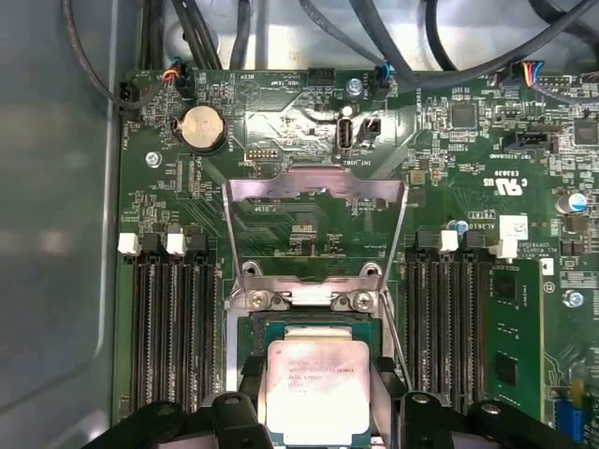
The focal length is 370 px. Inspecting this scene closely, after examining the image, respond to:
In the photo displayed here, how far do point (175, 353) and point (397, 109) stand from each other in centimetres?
15.2

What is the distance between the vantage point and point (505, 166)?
173mm

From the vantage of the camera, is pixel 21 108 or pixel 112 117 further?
pixel 112 117

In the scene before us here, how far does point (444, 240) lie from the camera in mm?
153

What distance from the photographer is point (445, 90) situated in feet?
0.576

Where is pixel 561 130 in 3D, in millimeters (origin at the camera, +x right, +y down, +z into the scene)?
(124, -46, 173)

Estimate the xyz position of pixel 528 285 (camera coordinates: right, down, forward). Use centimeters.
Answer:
(8.8, 2.2, 14.0)

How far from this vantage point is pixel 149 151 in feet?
0.573

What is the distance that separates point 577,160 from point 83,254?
0.225 metres

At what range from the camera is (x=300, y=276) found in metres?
0.170

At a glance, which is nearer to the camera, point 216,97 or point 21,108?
point 21,108

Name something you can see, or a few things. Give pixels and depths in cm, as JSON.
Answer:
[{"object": "green board", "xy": [282, 123], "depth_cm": 17.5}, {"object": "cpu cover", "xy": [317, 187], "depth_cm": 17.0}]

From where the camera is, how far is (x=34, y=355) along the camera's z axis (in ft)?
0.404

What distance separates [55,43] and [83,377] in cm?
12.9

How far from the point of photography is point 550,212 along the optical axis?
0.562 ft

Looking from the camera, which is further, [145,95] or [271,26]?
[271,26]

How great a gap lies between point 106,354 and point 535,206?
0.683 ft

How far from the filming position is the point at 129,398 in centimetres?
16.6
